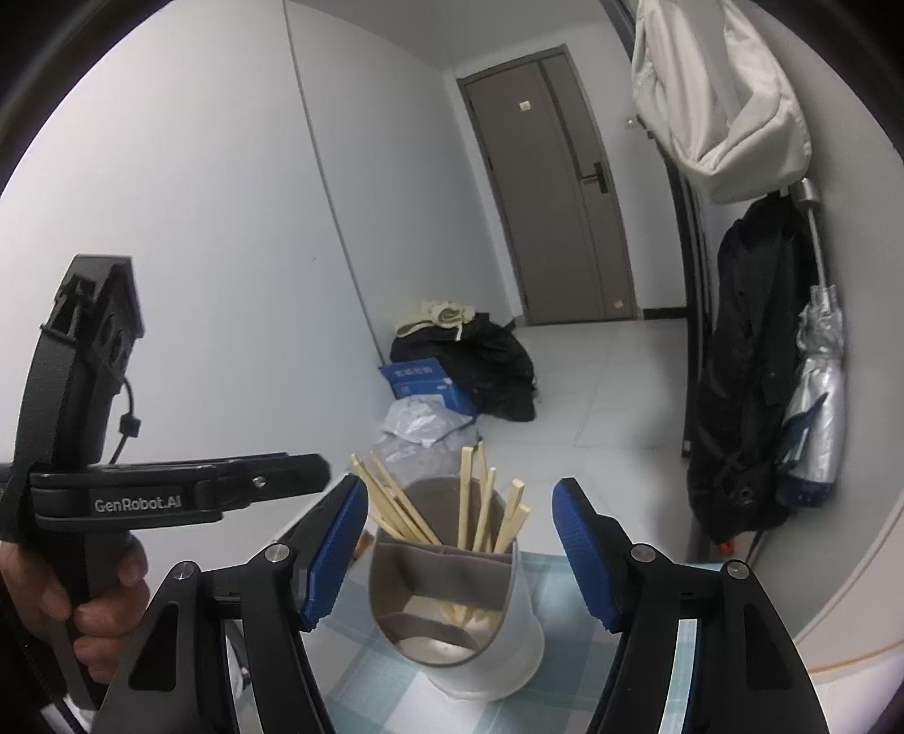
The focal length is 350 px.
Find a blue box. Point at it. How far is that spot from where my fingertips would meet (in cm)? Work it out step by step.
Where the fingertips would meet: pixel (464, 487), depth ≈ 12.9 cm
Blue box: pixel (422, 375), depth ≈ 135.6 cm
Forward = object depth - fingertip depth = 135.6 - 12.9 = 122.7 cm
Right of the fingertips ≈ -15.2 cm
Down from the fingertips ≈ -9.6 cm
Straight-line distance = sqrt(forward^2 + right^2 + down^2) = sqrt(122.7^2 + (-15.2)^2 + (-9.6)^2) = 124.0 cm
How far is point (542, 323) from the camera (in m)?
2.59
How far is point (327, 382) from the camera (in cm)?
120.0
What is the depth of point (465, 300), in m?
2.02
